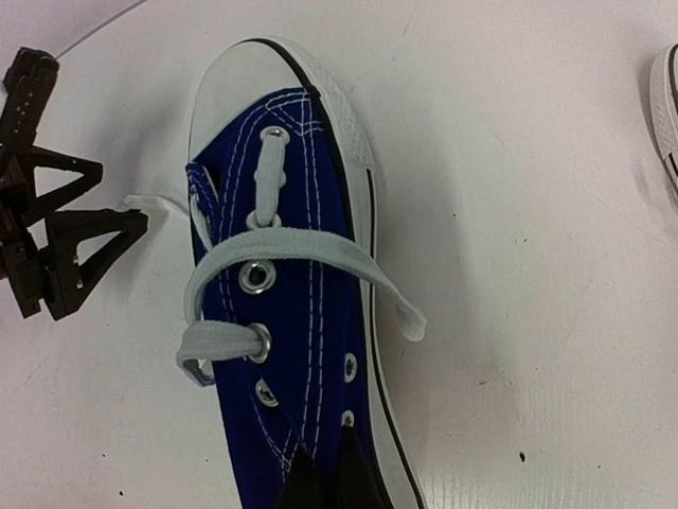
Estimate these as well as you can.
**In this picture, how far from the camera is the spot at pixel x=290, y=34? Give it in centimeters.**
Roughly 27.0 cm.

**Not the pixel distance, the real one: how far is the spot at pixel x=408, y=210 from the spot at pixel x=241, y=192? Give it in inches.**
Around 4.6 in, point to point.

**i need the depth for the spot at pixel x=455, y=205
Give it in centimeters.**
Somewhere near 19.5 cm.

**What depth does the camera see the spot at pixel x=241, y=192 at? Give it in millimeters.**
110 mm.

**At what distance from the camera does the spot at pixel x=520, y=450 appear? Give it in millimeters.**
Maybe 152 mm.

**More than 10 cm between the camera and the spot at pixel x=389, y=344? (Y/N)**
Y

